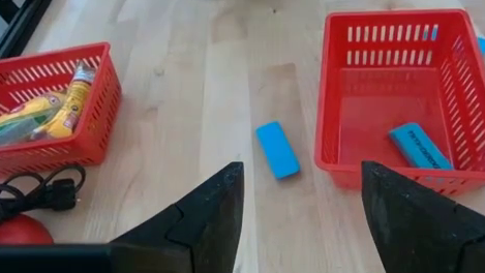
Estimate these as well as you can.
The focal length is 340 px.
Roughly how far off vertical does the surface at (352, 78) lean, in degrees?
87°
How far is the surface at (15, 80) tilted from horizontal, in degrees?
77°
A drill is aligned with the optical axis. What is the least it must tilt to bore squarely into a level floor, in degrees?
36°
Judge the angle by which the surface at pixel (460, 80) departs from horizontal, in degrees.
82°
